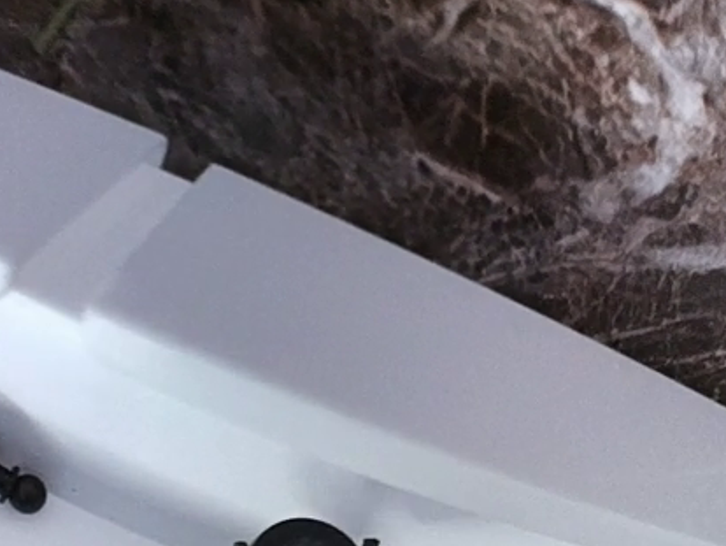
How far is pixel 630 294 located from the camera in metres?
0.088

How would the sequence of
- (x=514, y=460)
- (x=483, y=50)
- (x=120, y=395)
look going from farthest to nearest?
1. (x=120, y=395)
2. (x=483, y=50)
3. (x=514, y=460)

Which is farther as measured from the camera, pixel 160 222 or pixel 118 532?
pixel 118 532

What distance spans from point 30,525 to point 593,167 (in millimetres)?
120

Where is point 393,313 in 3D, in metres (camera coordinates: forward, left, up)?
(0.066, -0.003, -0.004)

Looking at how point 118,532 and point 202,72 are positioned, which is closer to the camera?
point 202,72

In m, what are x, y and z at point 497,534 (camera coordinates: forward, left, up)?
(0.107, -0.027, -0.050)

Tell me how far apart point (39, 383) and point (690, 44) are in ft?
0.383

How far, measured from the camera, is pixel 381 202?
83mm

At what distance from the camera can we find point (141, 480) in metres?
0.103

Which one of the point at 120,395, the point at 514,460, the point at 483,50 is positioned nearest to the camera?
the point at 514,460

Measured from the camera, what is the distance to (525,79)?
7.4 cm

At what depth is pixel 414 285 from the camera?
0.074 meters

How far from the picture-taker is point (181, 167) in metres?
0.081

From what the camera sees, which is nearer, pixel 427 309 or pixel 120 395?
pixel 427 309

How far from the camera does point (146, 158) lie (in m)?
0.072

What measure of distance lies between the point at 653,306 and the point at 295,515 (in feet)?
0.239

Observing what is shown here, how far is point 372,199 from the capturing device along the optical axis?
0.083 m

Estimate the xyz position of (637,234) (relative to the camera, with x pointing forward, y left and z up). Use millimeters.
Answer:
(84, -41, 6)

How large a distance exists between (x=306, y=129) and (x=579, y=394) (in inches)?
1.92

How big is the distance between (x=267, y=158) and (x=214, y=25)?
2.0 cm

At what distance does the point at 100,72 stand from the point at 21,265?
43mm

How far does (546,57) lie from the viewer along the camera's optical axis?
73 millimetres
